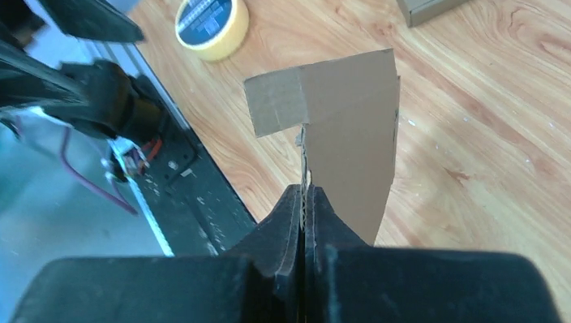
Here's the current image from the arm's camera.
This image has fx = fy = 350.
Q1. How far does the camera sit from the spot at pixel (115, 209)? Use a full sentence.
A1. In this image, the depth of the spot at pixel (115, 209) is roughly 0.535 m.

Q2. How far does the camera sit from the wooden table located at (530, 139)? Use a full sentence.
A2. In this image, the depth of the wooden table located at (530, 139) is roughly 0.319 m.

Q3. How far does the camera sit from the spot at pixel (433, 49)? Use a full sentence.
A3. In this image, the depth of the spot at pixel (433, 49) is roughly 0.379 m.

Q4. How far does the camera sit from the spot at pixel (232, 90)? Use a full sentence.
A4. In this image, the depth of the spot at pixel (232, 90) is roughly 0.493 m.

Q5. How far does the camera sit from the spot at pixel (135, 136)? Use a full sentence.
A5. In this image, the depth of the spot at pixel (135, 136) is roughly 0.492 m.

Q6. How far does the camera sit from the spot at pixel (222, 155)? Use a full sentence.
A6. In this image, the depth of the spot at pixel (222, 155) is roughly 0.476 m.

